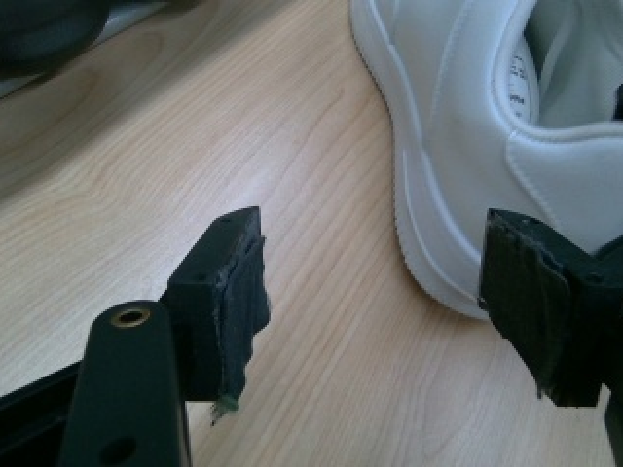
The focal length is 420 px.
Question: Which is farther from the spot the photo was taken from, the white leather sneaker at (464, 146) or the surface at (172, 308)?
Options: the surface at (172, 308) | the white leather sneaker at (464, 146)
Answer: the white leather sneaker at (464, 146)

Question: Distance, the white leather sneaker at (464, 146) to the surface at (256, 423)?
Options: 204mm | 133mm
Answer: 133mm

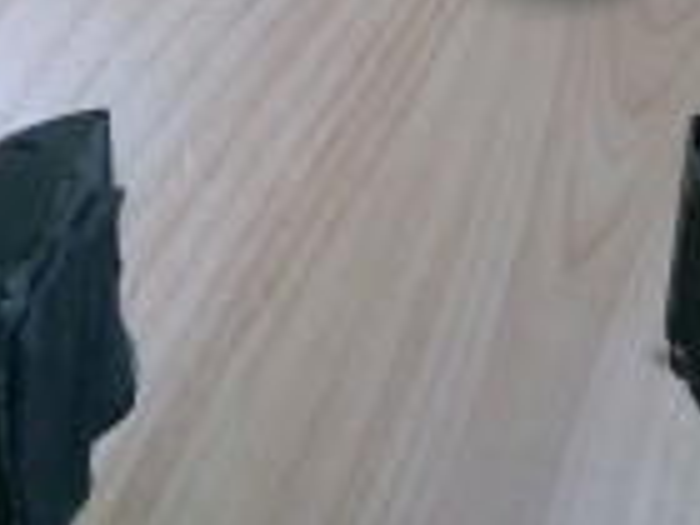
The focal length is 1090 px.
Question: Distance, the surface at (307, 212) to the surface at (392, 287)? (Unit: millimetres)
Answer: 22mm.

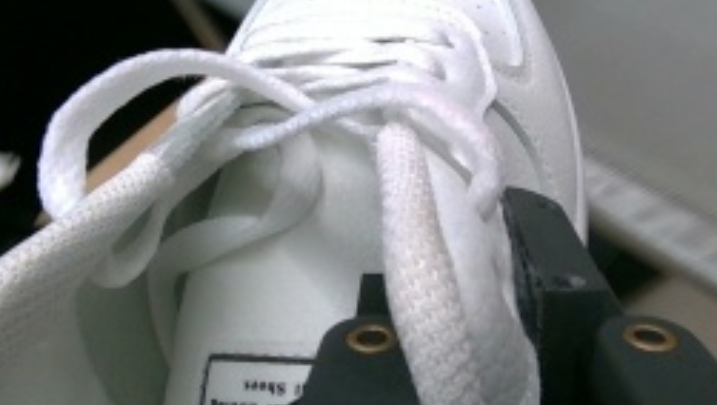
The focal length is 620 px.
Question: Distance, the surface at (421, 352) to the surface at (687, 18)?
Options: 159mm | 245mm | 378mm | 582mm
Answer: 245mm

